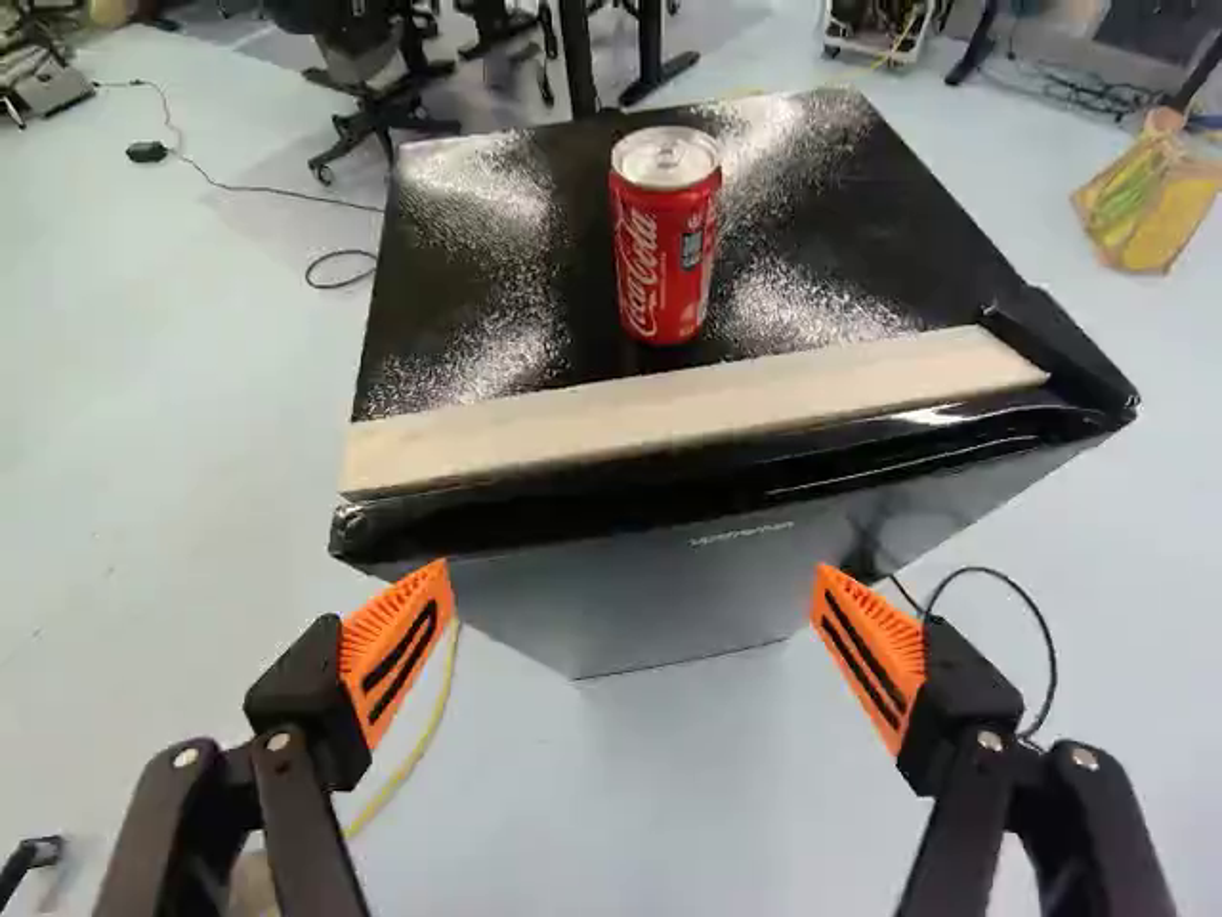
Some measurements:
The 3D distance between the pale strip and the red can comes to 3.8 in.
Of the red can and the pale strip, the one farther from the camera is the pale strip.
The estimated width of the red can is 2.2 in.
